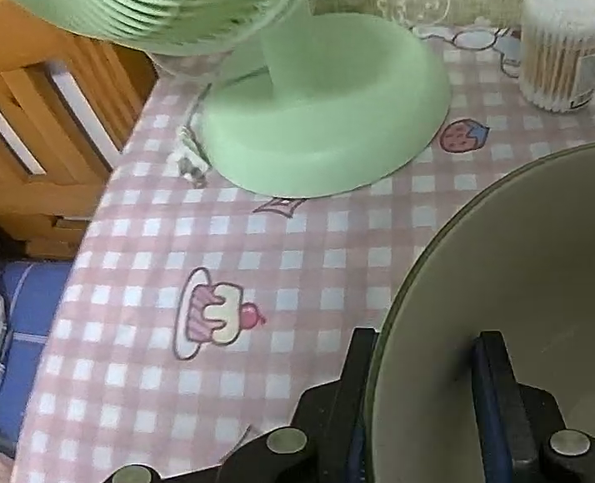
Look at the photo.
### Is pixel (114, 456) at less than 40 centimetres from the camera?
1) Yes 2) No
1

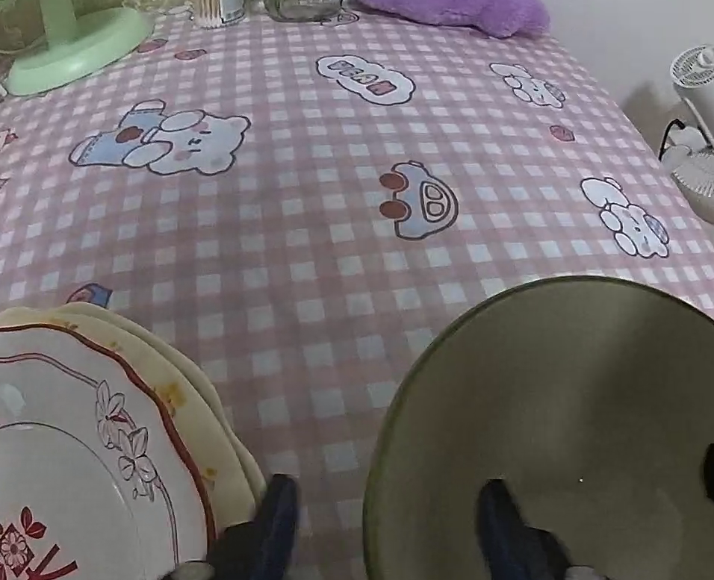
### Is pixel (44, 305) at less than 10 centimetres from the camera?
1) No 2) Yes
1

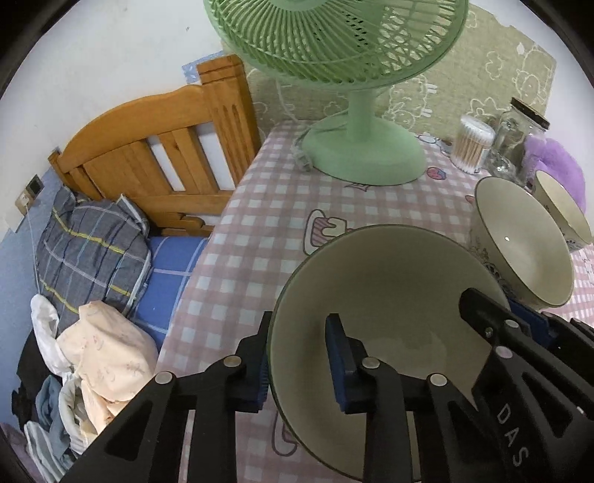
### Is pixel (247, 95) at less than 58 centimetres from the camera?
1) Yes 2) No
1

